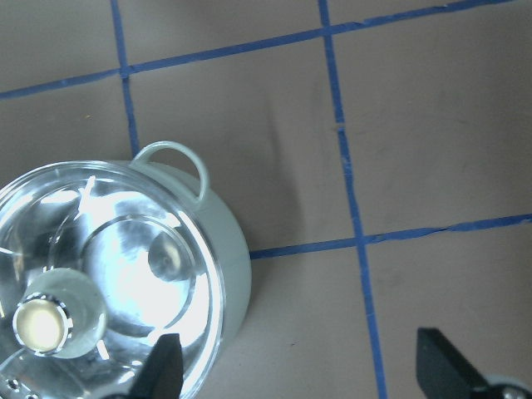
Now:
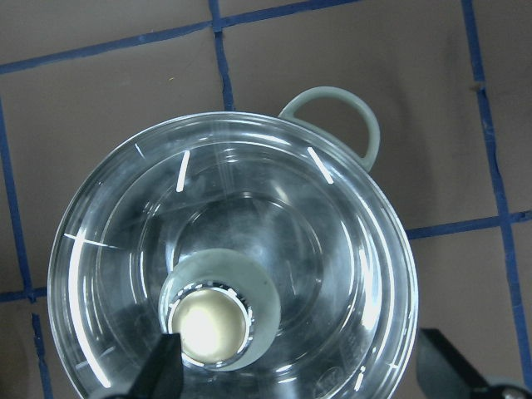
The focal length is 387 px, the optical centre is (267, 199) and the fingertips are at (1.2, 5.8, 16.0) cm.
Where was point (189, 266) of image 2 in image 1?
[41, 279]
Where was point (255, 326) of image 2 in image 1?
[78, 331]
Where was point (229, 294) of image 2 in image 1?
[57, 306]
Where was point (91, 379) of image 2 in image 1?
out of view
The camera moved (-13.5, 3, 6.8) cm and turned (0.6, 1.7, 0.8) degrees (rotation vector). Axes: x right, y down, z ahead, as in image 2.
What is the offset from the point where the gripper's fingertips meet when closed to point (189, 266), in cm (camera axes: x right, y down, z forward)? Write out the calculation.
Match in image 1: (41, 279)
Lens distortion: small
Without the rotation = (41, 279) rotated by (-0.6, -1.7, -0.8) degrees = (26, 288)
Disparity in x = 26 − 189 = -163 px
Pixels from centre = 26 − 267 = -241 px
Depth = (focal length × move right − pixels from centre × move ahead) ÷ disparity = (387 × (-13.5) − (-241) × 6.8) ÷ (-163) = (-5224.5 − (-1638.8)) ÷ (-163) = -3585.7 ÷ (-163) = 22.0 cm
Right of the camera = (x − centre x) × depth ÷ focal length = (189 − 267) × 22.0 ÷ 387 = -4.4 cm
Down from the camera = (y − centre y) × depth ÷ focal length = (266 − 199) × 22.0 ÷ 387 = 3.8 cm
Offset = (right, down, depth) − fingertips = (-4.4, 3.8, 22.0) − (1.2, 5.8, 16.0) = (-5.6, -2.0, 6.0) cm
Is that point where the fingertips would close? no
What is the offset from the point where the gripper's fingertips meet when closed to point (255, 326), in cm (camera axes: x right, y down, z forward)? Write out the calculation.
Match in image 1: (78, 331)
Lens distortion: small
Without the rotation = (78, 331) rotated by (-0.6, -1.7, -0.8) degrees = (65, 340)
Disparity in x = 65 − 255 = -190 px
Pixels from centre = 65 − 267 = -202 px
Depth = (focal length × move right − pixels from centre × move ahead) ÷ disparity = (387 × (-13.5) − (-202) × 6.8) ÷ (-190) = (-5224.5 − (-1373.6)) ÷ (-190) = -3850.9 ÷ (-190) = 20.3 cm
Right of the camera = (x − centre x) × depth ÷ focal length = (255 − 267) × 20.3 ÷ 387 = -0.6 cm
Down from the camera = (y − centre y) × depth ÷ focal length = (326 − 199) × 20.3 ÷ 387 = 6.7 cm
Offset = (right, down, depth) − fingertips = (-0.6, 6.7, 20.3) − (1.2, 5.8, 16.0) = (-1.8, 0.9, 4.3) cm
Is that point where the fingertips would close? no
